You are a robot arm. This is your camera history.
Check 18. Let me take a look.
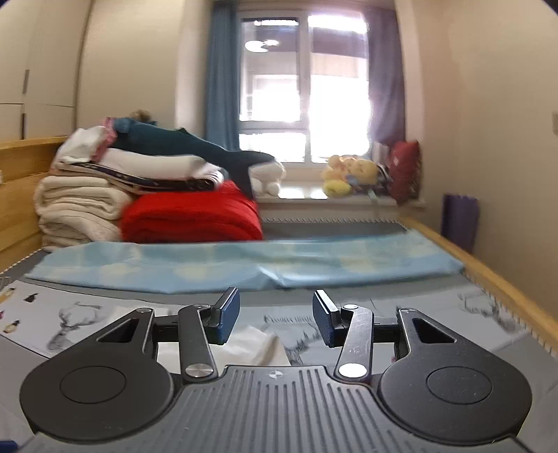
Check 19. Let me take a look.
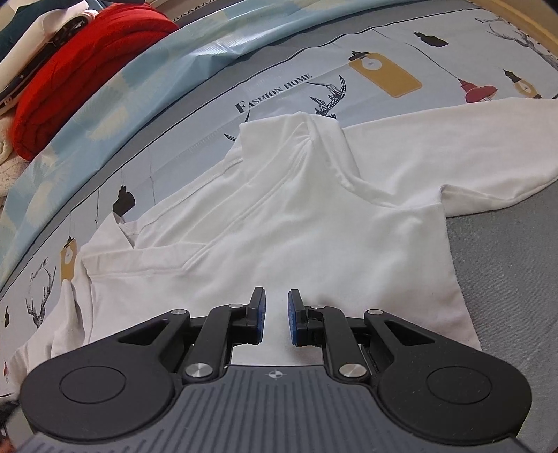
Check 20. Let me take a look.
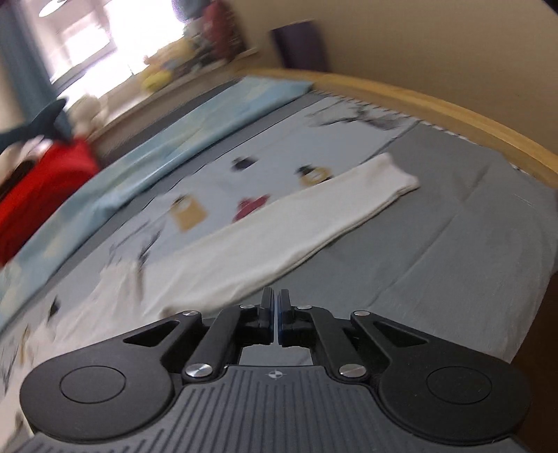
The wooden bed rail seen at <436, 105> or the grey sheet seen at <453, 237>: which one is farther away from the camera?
The wooden bed rail.
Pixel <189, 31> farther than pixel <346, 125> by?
2.4 feet.
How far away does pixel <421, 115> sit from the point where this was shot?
1.6 feet.
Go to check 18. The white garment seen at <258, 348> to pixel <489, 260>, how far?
4.3 feet.
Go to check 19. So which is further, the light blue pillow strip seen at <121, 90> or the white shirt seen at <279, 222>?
The light blue pillow strip.
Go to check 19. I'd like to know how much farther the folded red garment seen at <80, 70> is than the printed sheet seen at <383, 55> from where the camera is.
0.3 feet.
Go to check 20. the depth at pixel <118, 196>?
2.1 feet.
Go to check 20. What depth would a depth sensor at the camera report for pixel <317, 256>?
1.2 feet.
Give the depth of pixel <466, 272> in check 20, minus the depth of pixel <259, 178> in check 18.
-4.1 feet.
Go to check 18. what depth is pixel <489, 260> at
3.5 feet.
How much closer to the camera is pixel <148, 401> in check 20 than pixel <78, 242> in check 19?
1.1 feet.
